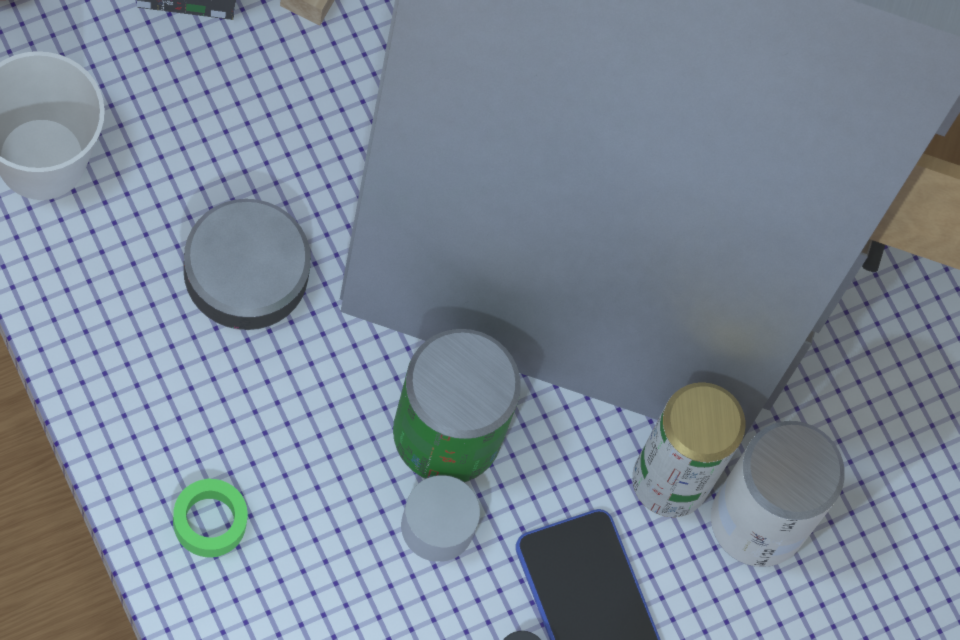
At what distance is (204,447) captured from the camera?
6.535 ft

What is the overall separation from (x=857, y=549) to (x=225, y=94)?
0.536 meters

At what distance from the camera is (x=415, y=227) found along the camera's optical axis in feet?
6.101

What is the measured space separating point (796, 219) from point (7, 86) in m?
0.602

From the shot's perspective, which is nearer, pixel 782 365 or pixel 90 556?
pixel 782 365

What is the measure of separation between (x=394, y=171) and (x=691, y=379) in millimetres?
276

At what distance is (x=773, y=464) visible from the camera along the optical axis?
1.902 meters

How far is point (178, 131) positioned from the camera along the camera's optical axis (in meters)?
2.067

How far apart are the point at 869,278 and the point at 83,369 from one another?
54.7cm

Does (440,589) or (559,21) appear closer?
(559,21)

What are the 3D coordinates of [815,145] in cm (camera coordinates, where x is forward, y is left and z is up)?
(158.7, -17.8, 9.3)

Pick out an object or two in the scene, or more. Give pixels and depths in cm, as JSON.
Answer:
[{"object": "cylinder", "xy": [440, 518], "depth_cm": 195.5}]

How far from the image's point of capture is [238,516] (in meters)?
1.959

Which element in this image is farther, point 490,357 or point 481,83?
point 490,357

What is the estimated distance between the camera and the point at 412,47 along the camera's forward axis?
1631mm

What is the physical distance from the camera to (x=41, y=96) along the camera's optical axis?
6.660 feet

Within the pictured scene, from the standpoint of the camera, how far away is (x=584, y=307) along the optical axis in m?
1.892

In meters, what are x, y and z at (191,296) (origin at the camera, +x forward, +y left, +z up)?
(2.016, 0.195, 0.016)
